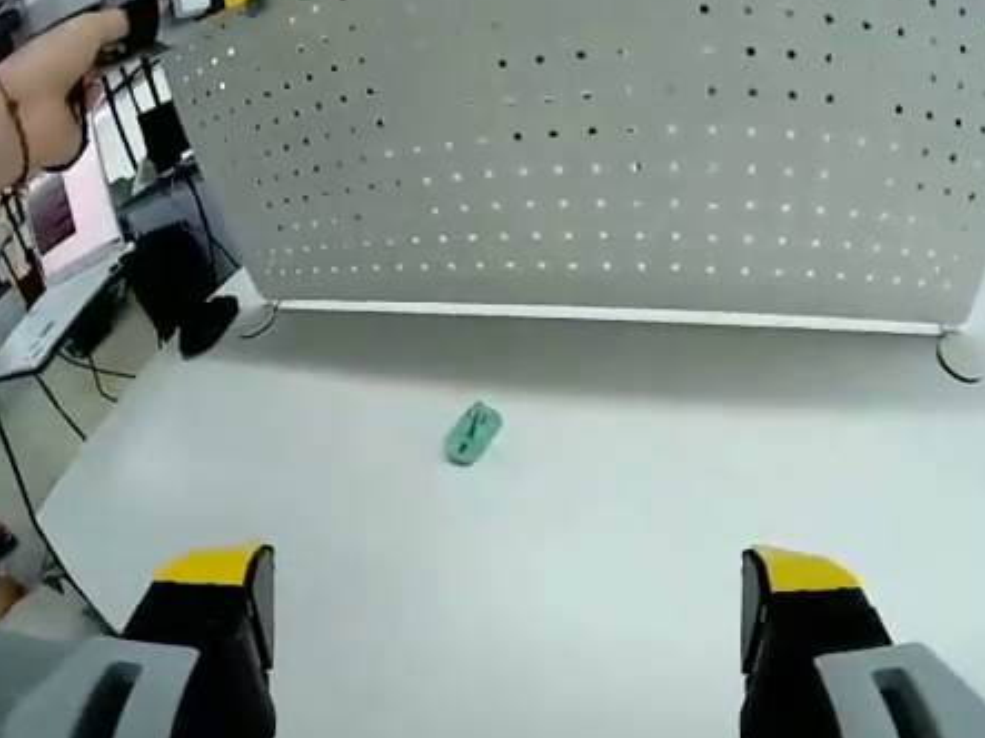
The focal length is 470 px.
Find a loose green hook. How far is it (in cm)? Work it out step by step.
Position in the image: (472, 434)
Opposite edges: (450, 463), (493, 406)
Size in the image = √((493 − 450)² + (463 − 406)²) = 71 px
True size ≈ 4.8 cm
Distance = focal length × true size / size in the image = 470 × 4.8 / 71 = 31.8 cm
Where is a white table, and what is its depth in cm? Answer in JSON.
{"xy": [652, 543], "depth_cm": 22.3}
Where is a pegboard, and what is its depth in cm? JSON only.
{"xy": [652, 76], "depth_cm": 24.1}
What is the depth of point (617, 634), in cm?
18.9
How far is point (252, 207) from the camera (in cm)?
41.4
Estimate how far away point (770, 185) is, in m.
0.26
